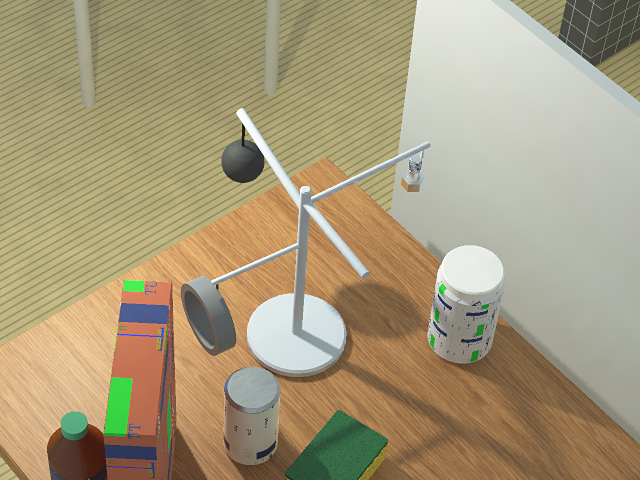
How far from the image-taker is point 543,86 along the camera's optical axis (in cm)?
212.0

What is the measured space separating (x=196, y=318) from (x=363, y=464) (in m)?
0.27

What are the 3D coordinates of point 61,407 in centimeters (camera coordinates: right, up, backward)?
(-32.0, -20.7, -204.0)

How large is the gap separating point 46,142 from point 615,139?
159.1cm

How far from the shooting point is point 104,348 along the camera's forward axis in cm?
210.0

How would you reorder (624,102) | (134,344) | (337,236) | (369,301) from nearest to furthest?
(134,344)
(337,236)
(624,102)
(369,301)

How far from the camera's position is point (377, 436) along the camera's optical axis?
1.99 metres

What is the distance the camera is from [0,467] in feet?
9.37

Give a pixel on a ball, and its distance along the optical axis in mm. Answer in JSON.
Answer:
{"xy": [242, 161], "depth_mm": 2017}

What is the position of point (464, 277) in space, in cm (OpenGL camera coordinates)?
(17.7, -4.6, -201.5)

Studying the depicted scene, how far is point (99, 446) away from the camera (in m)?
1.86

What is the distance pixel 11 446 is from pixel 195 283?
12.00 inches

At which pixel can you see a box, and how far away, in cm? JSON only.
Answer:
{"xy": [142, 386], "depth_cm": 172.1}

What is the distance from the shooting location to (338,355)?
2098 millimetres

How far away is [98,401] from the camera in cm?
204.8

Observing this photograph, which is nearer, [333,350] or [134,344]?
[134,344]

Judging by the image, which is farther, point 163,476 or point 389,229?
point 389,229

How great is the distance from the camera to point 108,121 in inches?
133.64

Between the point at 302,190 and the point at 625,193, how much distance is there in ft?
1.48
